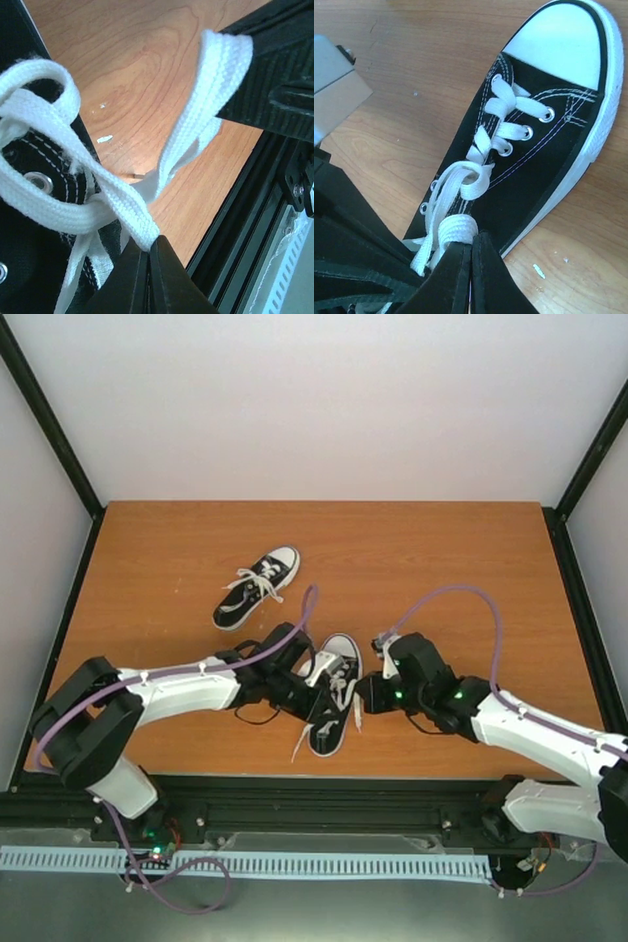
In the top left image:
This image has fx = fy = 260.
Tell me if the black frame rail at (248, 216) is beyond 50 cm from the camera. Answer: no
closest to cam between the surface at (116, 168) and the surface at (41, 109)? Answer: surface at (41, 109)
Is the surface at (107, 167) further away from the camera than the surface at (156, 186)? Answer: yes
If I'm looking through this camera, how far away is the surface at (247, 278) (centimetres)? A rough figure will do. Answer: 25
Under 7 cm from the camera, the surface at (112, 85)? Answer: no
Compute the depth of the surface at (33, 282) in camera coordinates. Give it in centimetres. A rough figure will do. Answer: 9
